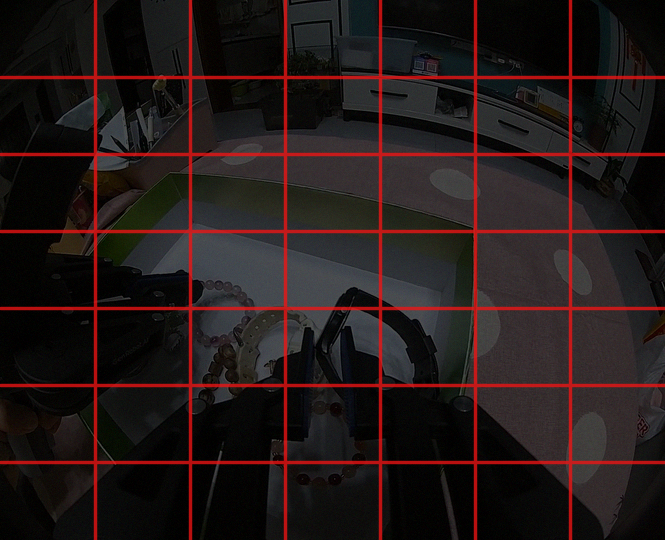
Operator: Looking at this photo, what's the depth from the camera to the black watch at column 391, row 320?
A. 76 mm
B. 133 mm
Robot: B
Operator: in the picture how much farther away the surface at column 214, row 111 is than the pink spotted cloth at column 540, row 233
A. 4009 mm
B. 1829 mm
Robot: B
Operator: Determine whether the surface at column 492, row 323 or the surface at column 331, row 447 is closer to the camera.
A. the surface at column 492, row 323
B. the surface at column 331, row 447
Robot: B
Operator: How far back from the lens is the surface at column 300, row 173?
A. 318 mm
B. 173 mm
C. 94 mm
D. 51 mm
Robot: A
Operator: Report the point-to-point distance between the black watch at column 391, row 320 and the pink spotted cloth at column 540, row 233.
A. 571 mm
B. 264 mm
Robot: B
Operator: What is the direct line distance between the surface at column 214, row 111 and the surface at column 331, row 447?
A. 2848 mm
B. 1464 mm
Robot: A
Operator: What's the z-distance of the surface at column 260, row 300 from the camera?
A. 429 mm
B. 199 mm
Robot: B
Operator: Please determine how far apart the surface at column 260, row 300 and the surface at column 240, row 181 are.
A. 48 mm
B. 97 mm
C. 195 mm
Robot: B
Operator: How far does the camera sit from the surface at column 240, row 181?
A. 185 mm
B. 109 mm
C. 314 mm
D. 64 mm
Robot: A
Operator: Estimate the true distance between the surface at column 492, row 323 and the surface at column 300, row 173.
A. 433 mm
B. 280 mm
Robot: B
